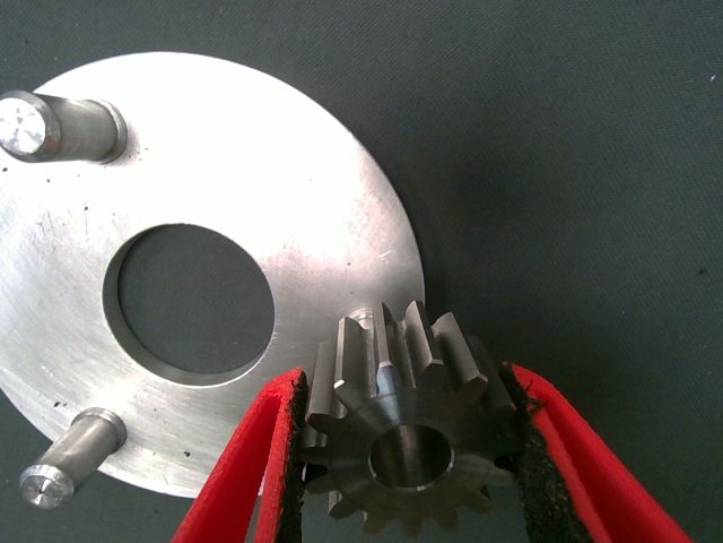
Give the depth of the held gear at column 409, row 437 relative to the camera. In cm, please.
Approx. 8.4 centimetres.
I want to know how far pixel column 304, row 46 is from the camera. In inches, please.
Approx. 4.3 inches.
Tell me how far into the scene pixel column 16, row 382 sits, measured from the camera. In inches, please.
Approx. 5.2 inches.
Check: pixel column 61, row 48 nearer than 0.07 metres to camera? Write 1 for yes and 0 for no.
0
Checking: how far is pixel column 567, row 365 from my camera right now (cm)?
Approx. 13.5 centimetres.
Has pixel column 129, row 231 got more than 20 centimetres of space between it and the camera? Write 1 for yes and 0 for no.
0
